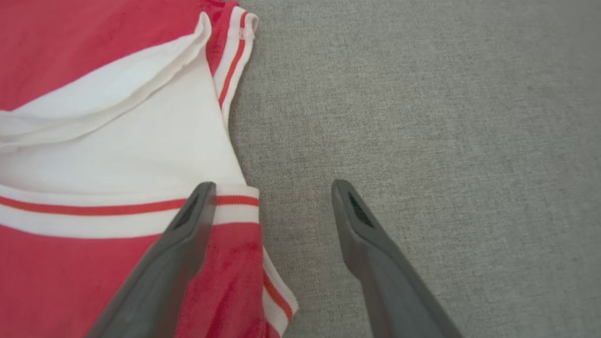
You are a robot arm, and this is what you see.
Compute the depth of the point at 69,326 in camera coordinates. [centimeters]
Around 10.3 cm

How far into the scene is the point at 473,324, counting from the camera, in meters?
Around 0.121 m

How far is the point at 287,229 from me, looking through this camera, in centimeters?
Around 12.9 cm

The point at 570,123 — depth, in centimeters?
Around 15.9 cm

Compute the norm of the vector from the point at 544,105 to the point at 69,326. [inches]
Around 9.9 in

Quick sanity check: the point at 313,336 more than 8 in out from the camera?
No

